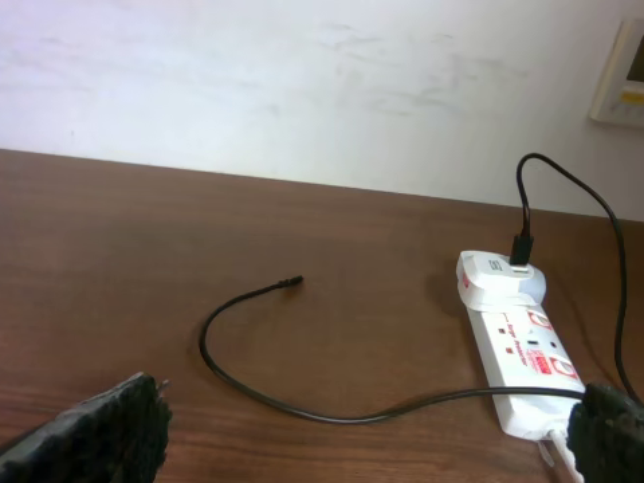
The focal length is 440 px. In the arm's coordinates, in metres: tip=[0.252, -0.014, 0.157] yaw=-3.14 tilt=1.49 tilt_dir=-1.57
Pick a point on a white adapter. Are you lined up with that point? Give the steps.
White adapter: pixel (498, 273)
Going straight down, the gripper lands: below the image
Offset right in the image ≈ 0.115 m
Offset up in the image ≈ 0.242 m
Image right, in the arm's axes = (cos(yaw), sin(yaw)) = (cos(-3.14), sin(-3.14)) = (-1.000, -0.002)
Image up, in the arm's axes = (-sin(yaw), cos(yaw)) = (0.002, -1.000)
Move = offset right × image right + offset up × image up = 0.115 × (-1.000, -0.002) + 0.242 × (0.002, -1.000) = (-0.115, -0.242) m
Target = tip + move = (0.252, -0.014) + (-0.115, -0.242) = (0.137, -0.256) m
Length of the move = √((-0.115)² + (-0.242)²) = 0.268 m
Lined up (within 0.02 m)? 0.268 ≥ 0.02, so no
